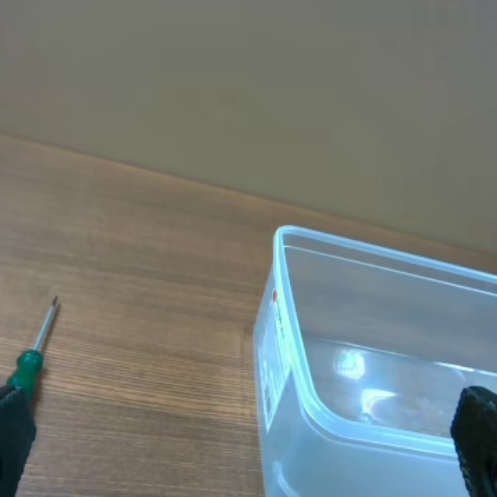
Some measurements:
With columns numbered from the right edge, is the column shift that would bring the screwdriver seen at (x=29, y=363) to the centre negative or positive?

Negative.

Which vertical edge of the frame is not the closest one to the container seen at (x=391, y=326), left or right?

Left.

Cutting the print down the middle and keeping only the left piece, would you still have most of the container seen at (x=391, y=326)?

No.

